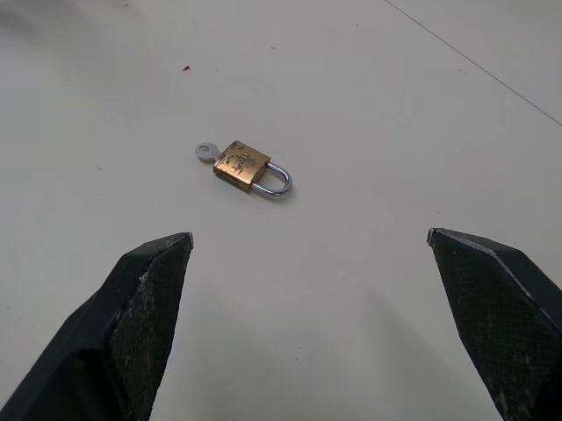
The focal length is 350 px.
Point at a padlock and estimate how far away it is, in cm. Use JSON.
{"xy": [241, 166], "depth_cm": 19.0}
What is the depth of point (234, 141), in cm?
19.8
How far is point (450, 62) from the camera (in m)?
0.313
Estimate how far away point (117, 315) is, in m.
0.061
